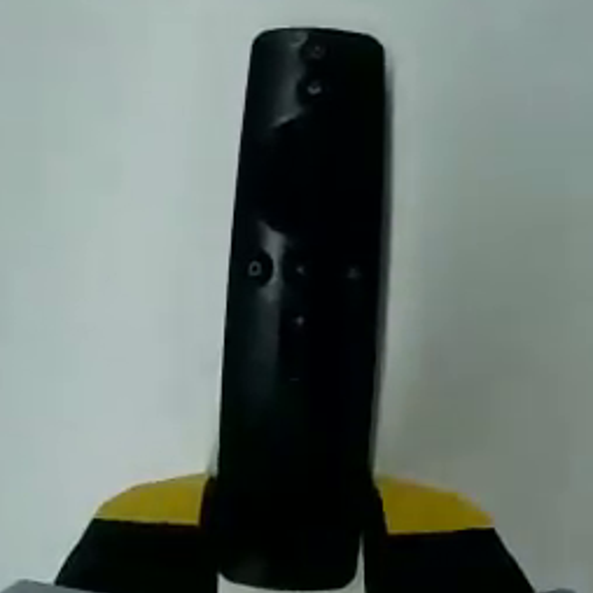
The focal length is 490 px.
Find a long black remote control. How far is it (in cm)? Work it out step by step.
Location: (295, 484)
Edge pixels: (228, 303), (379, 316)
Size in the image = √((379 - 228)² + (316 - 303)²) = 152 px
True size ≈ 3.5 cm
Depth = focal length · true size / size in the image = 490 · 3.5 / 152 = 11.3 cm
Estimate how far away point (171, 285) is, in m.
0.135
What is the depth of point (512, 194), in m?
0.136
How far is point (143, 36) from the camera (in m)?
0.148
